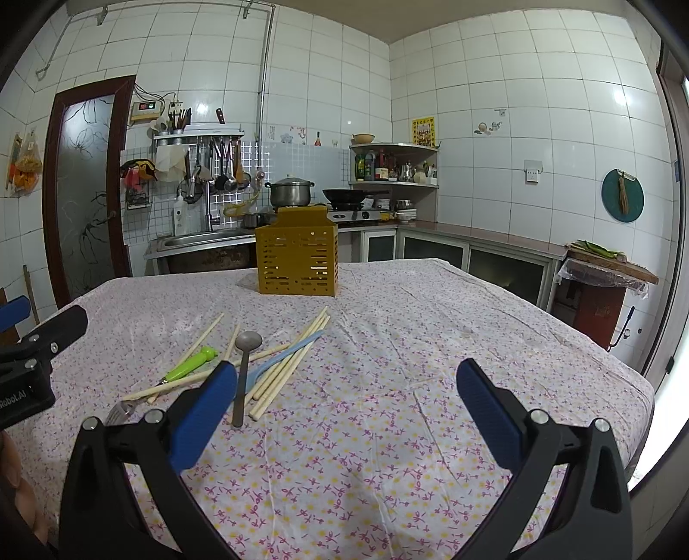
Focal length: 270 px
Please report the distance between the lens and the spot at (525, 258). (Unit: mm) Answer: 1122
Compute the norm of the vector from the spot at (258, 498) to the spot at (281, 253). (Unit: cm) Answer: 41.6
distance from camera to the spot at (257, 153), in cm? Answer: 160.0
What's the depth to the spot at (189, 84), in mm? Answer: 1139
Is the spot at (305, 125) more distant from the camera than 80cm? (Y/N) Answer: Y
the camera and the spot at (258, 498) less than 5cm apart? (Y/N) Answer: N
